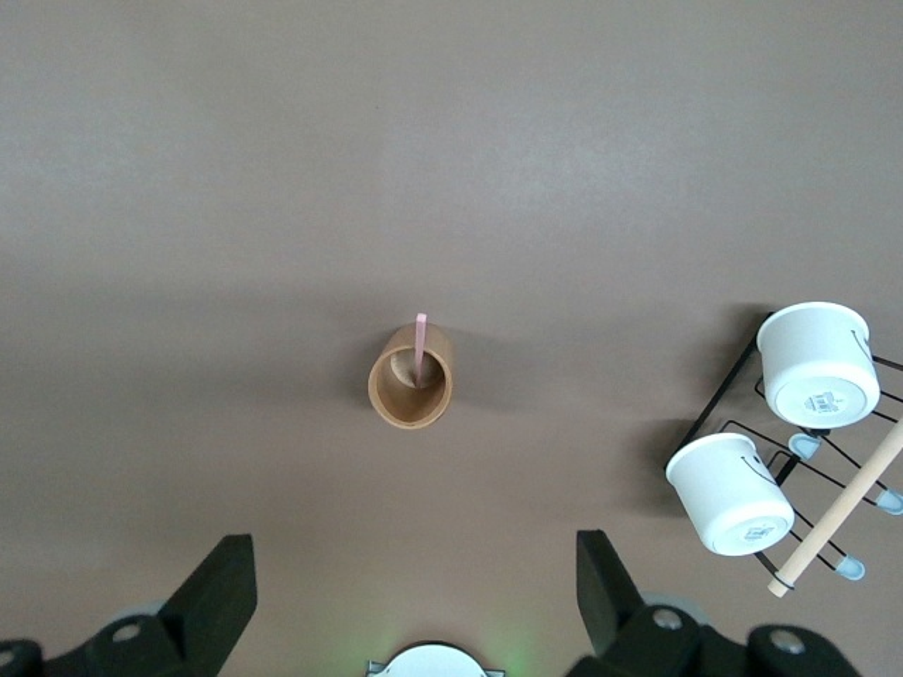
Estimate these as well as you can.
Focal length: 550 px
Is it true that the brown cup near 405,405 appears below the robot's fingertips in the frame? No
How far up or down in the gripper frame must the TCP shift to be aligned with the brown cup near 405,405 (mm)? Down by 54 millimeters
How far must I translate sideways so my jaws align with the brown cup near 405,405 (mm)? Left by 36 millimeters
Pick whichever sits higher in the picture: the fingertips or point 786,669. The fingertips
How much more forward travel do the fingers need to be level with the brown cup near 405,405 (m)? 0.402 meters
